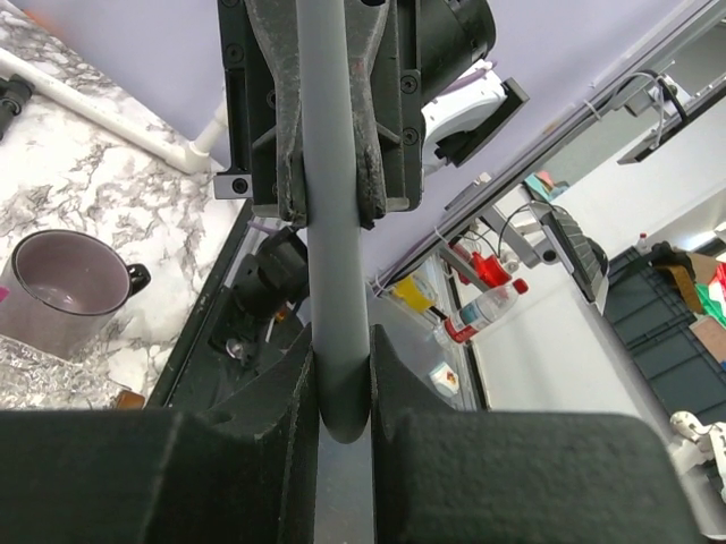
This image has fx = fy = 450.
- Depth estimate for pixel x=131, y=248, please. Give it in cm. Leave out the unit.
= 54.2
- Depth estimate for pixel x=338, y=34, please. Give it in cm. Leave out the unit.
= 10.4
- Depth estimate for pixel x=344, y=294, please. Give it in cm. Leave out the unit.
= 10.8
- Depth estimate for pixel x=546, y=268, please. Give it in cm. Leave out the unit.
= 309.3
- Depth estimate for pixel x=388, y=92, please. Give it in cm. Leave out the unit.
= 15.3
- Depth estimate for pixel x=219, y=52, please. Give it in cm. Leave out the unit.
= 72.2
